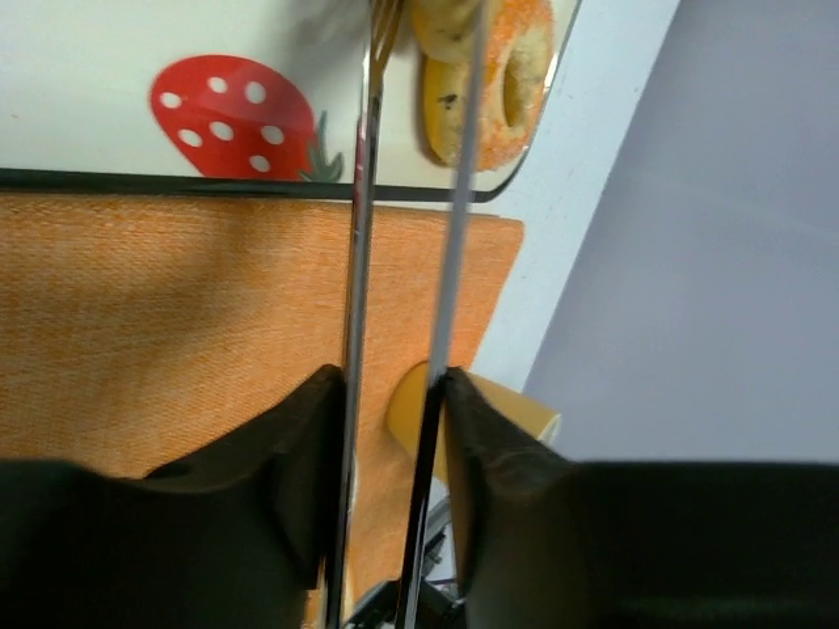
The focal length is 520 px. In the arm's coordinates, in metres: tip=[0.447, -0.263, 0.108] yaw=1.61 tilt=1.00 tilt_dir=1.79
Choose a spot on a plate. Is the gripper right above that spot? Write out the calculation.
Plate: at (223, 97)
Going straight down, the gripper lands at: (224, 292)
Gap right in the image: about 0.024 m
Gap up in the image: about 0.058 m
Image right, in the arm's axes = (cos(yaw), sin(yaw)) = (cos(1.61), sin(1.61)) = (-0.039, 0.999)
Image up, in the arm's axes = (-sin(yaw), cos(yaw)) = (-0.999, -0.039)
Move = gap right * image right + gap up * image up = 0.024 * (-0.039, 0.999) + 0.058 * (-0.999, -0.039) = (-0.059, 0.022) m
Target = tip + move = (0.447, -0.263) + (-0.059, 0.022) = (0.388, -0.241) m
Distance to move = sqrt((-0.059)^2 + 0.022^2) = 0.063 m
Lined up (within 0.02 m)? 0.063 >= 0.02, so no
